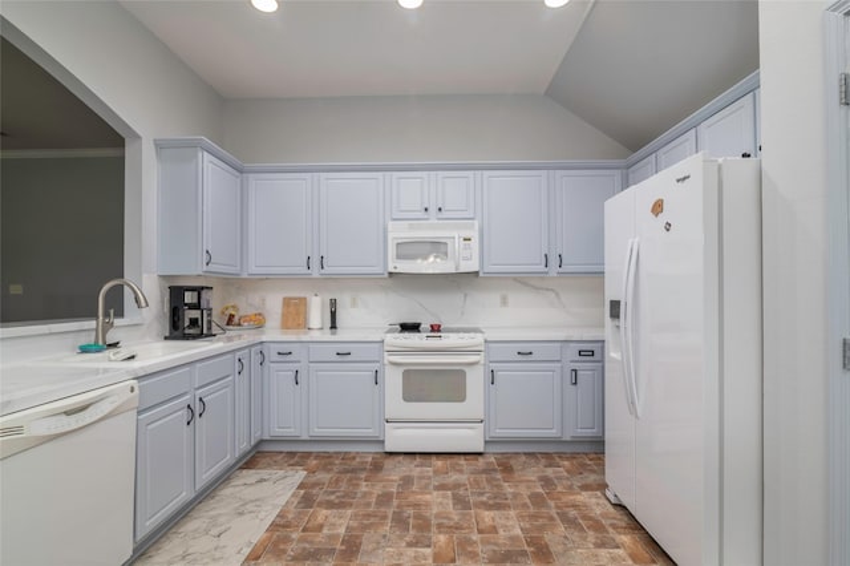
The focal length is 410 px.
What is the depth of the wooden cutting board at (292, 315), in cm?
377.0
